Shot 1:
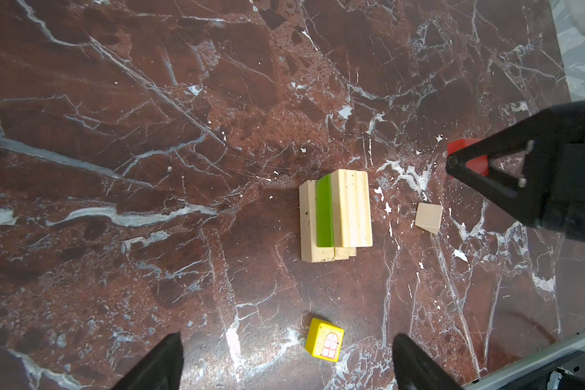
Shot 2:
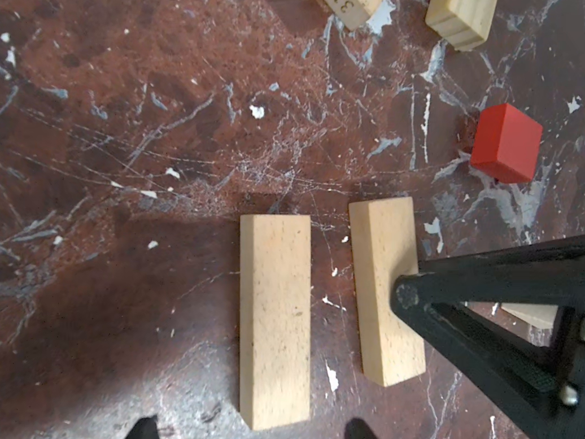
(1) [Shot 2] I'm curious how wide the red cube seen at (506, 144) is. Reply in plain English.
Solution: Roughly 3.5 cm.
